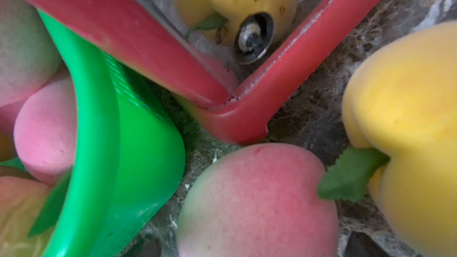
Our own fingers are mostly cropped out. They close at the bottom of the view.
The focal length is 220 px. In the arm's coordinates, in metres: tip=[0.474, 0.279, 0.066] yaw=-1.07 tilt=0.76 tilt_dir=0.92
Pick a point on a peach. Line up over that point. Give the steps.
Peach: at (258, 229)
Spot straight below the gripper: (255, 244)
Gap right in the image ≈ 0.007 m
Gap up in the image ≈ 0.010 m
Image right, in the arm's axes = (cos(yaw), sin(yaw)) = (cos(-1.07), sin(-1.07)) = (0.480, -0.877)
Image up, in the arm's axes = (-sin(yaw), cos(yaw)) = (0.877, 0.480)
Move = gap right · image right + gap up · image up = 0.007 · (0.480, -0.877) + 0.010 · (0.877, 0.480) = (0.012, -0.001) m
New position = tip + move = (0.474, 0.279) + (0.012, -0.001) = (0.486, 0.278) m
Length of the move = √(0.012² + (-0.001)²) = 0.012 m
Lined up to begin with (within 0.02 m)? 0.012 < 0.02, so yes
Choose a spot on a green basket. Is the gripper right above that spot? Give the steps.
Green basket: at (130, 153)
Spot straight below the gripper: (255, 244)
Gap right in the image ≈ -0.062 m
Gap up in the image ≈ 0.037 m
Image right, in the arm's axes = (cos(yaw), sin(yaw)) = (cos(-1.07), sin(-1.07)) = (0.480, -0.877)
Image up, in the arm's axes = (-sin(yaw), cos(yaw)) = (0.877, 0.480)
Move = gap right · image right + gap up · image up = -0.062 · (0.480, -0.877) + 0.037 · (0.877, 0.480) = (0.003, 0.072) m
New position = tip + move = (0.474, 0.279) + (0.003, 0.072) = (0.477, 0.351) m
Length of the move = √(0.003² + 0.072²) = 0.072 m
Lined up (within 0.02 m)? 0.072 ≥ 0.02, so no
